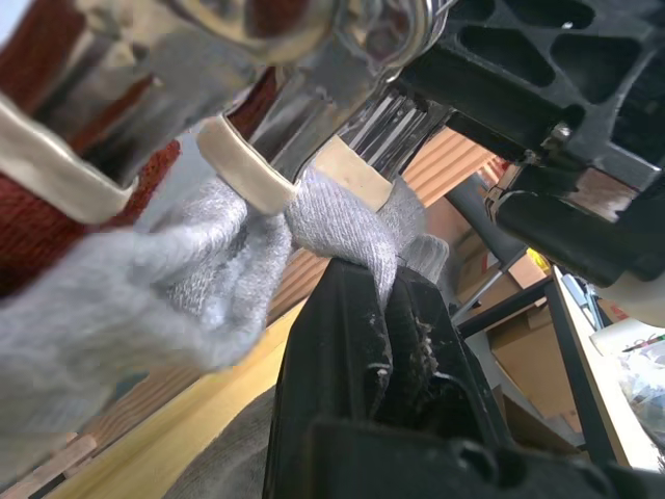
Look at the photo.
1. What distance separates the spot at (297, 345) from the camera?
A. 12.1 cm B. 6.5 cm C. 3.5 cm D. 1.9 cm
B. 6.5 cm
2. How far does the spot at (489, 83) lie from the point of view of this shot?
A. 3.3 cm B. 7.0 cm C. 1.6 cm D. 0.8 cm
B. 7.0 cm
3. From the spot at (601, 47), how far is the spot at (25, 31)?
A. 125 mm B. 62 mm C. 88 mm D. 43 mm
C. 88 mm
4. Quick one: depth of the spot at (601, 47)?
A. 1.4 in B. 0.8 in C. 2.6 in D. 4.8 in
C. 2.6 in
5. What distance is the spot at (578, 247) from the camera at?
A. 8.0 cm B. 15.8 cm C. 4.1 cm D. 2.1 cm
A. 8.0 cm
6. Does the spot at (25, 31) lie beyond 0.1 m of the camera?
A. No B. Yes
A. No
